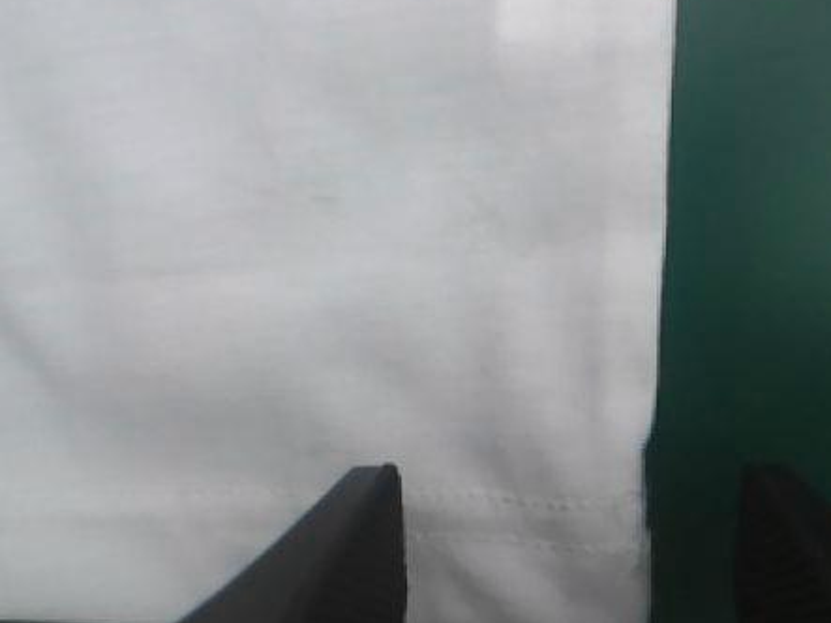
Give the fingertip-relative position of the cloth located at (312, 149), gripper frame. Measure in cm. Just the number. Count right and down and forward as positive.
[-3.6, -4.5, 3.0]
